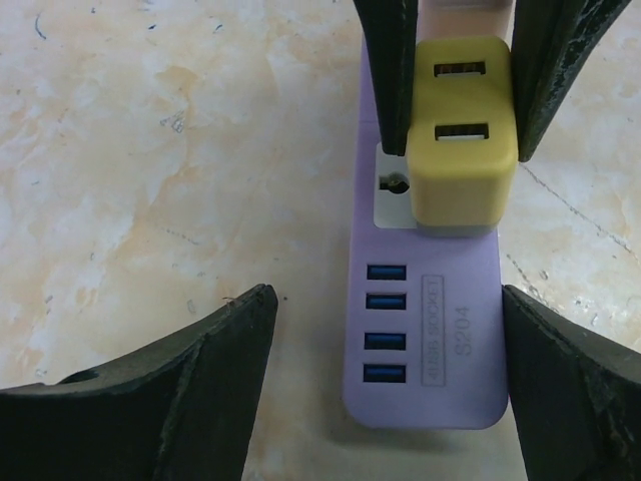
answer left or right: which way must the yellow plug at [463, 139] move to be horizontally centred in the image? Left.
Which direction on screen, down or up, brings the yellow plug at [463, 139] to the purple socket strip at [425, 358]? Down.
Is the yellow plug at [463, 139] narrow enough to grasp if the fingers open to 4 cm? Yes.
